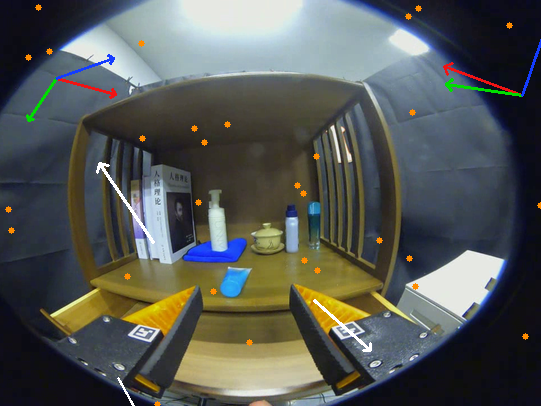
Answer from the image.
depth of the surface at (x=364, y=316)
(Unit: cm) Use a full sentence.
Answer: The distance from the camera to the surface at (x=364, y=316) comes out to 8.1cm.
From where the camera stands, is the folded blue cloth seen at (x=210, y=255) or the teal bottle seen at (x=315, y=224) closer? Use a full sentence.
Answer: Of the two, the folded blue cloth seen at (x=210, y=255) and the teal bottle seen at (x=315, y=224), the one nearest the camera is the folded blue cloth.
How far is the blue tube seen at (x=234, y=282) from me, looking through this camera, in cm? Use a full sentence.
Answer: The depth of the blue tube seen at (x=234, y=282) is 24.0cm.
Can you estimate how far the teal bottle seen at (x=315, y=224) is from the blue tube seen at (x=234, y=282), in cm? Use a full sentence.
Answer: The real-world distance between the blue tube seen at (x=234, y=282) and the teal bottle seen at (x=315, y=224) is approximately 30.4cm.
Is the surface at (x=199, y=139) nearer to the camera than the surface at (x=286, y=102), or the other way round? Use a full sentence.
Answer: Weighing the surface at (x=286, y=102) against the surface at (x=199, y=139) for camera distance, the nearer is the surface at (x=286, y=102).
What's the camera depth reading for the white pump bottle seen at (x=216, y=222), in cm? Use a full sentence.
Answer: Along the camera's viewing axis, the white pump bottle seen at (x=216, y=222) is 44.8cm out.
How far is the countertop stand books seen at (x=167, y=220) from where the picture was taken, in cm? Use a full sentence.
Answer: The depth of the countertop stand books seen at (x=167, y=220) is 37.2cm.
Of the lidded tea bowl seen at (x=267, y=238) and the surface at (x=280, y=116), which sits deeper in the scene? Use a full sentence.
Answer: When the lidded tea bowl seen at (x=267, y=238) and the surface at (x=280, y=116) are compared by camera distance, the farther is the lidded tea bowl seen at (x=267, y=238).
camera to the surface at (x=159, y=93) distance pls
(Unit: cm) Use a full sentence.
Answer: The surface at (x=159, y=93) lies at roughly 20.9cm from the camera.
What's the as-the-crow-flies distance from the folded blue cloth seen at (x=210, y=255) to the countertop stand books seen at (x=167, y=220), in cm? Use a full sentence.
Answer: In the real scene, the folded blue cloth seen at (x=210, y=255) and the countertop stand books seen at (x=167, y=220) are separated by 13.7cm, point to point.
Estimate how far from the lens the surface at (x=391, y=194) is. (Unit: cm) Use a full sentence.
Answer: The surface at (x=391, y=194) lies at roughly 22.5cm from the camera.
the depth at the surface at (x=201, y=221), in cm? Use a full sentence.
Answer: Along the camera's viewing axis, the surface at (x=201, y=221) is 53.3cm out.
